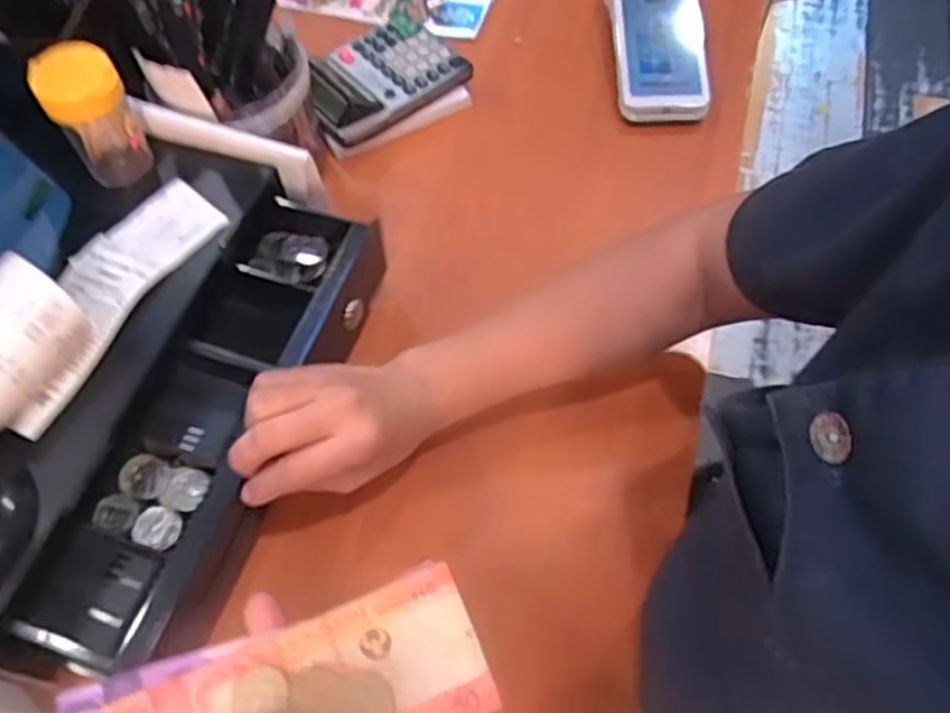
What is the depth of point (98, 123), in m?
0.471
